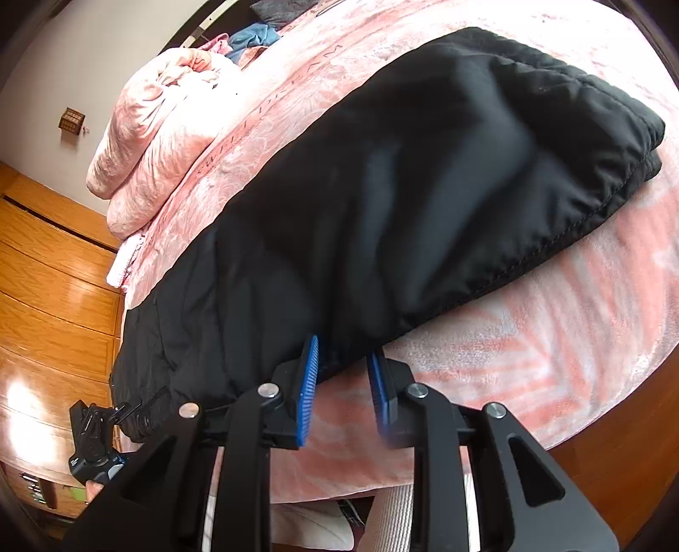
Is the spot at (359, 193) nearer to the camera than the bed located at (531, 340), or the other way round? Answer: bed located at (531, 340)
what depth is the spot at (236, 373) at
In metres, please. Answer: 0.163
At what distance from the camera does the spot at (388, 206) appear in metres? Answer: 0.124
How much more remote from the camera is the spot at (472, 353) than the spot at (404, 430) in metres? Answer: 0.035
